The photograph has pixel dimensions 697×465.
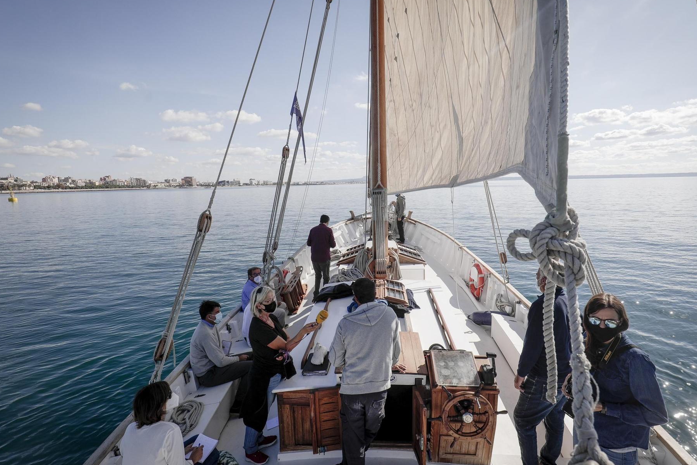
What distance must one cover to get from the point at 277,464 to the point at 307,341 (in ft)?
3.67

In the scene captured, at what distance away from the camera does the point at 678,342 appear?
7.12 meters

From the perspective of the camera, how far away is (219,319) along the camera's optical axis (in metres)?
6.44

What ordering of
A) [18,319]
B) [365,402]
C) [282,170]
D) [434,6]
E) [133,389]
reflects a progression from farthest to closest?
[18,319]
[133,389]
[282,170]
[434,6]
[365,402]

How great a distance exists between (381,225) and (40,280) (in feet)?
50.1

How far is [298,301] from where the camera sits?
20.0 ft

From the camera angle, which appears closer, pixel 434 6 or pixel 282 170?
pixel 434 6

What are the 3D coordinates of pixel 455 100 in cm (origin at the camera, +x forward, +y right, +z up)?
(383, 134, 163)

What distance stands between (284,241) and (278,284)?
17.7 m

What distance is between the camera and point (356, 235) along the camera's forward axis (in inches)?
497

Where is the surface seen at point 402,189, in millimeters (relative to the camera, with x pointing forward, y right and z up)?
(6836, 1200, 939)

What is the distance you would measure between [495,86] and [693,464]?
3.02 meters

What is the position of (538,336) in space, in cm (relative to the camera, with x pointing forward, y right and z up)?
(216, 133, -72)

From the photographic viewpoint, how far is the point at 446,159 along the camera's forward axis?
4541mm

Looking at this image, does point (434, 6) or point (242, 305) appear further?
point (242, 305)

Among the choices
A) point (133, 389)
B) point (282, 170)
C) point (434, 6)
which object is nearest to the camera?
point (434, 6)

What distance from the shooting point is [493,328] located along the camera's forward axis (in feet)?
14.8

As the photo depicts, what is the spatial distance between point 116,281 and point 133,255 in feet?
16.7

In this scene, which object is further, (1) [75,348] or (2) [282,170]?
(1) [75,348]

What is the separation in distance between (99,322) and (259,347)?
354 inches

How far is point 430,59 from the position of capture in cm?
442

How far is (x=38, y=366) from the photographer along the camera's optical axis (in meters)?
6.93

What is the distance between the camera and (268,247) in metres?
5.26
